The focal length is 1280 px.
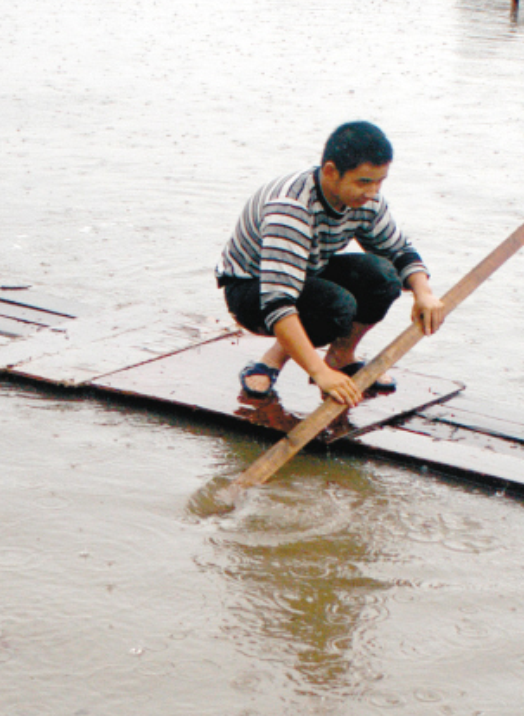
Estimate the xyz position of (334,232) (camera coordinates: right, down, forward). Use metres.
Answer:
(0.24, -0.42, 4.26)

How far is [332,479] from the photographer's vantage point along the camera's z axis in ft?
13.6

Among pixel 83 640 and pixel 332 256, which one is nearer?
pixel 83 640

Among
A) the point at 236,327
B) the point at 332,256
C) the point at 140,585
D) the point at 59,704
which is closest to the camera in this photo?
the point at 59,704

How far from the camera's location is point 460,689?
3040 millimetres

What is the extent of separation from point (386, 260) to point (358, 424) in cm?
58

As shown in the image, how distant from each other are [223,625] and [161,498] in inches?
29.9

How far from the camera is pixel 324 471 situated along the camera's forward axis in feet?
13.8

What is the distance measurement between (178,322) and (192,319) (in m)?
0.09

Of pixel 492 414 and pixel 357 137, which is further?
pixel 492 414

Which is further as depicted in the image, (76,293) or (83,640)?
(76,293)

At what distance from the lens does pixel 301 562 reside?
142 inches

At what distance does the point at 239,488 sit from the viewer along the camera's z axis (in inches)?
157

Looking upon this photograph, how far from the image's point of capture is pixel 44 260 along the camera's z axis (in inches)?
247

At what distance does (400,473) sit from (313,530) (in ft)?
1.79

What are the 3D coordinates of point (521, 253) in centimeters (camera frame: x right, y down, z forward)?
(135, -54, 671)

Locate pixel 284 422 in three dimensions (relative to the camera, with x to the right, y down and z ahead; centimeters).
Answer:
(8, 22, 436)

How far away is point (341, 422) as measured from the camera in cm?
442

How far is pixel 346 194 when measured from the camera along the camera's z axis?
3956 mm

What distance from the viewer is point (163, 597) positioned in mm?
3381

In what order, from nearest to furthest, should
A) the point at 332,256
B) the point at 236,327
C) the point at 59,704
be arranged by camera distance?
the point at 59,704 → the point at 332,256 → the point at 236,327

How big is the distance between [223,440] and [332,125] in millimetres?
5458

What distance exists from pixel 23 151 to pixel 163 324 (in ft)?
11.5
